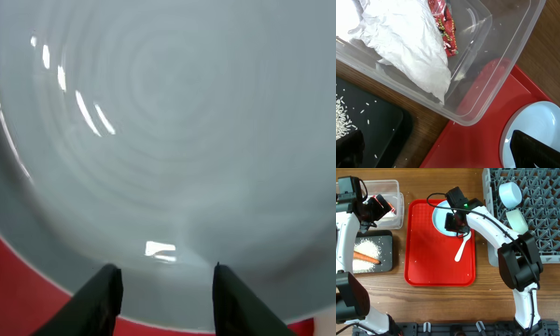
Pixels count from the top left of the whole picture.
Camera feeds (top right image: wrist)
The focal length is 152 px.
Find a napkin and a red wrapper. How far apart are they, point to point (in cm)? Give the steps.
Napkin: at (409, 47), depth ≈ 18.9 cm
Red wrapper: at (445, 25), depth ≈ 22.9 cm
Difference in the image plane ≈ 6.2 cm
Depth difference = 22.9 - 18.9 = 4.0 cm
Straight-line distance = √(difference in the image plane² + depth difference²) = √(6.2² + 4.0²) = 7.4 cm
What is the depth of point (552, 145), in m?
0.36
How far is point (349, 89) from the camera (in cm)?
21.1
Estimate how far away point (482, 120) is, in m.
0.29
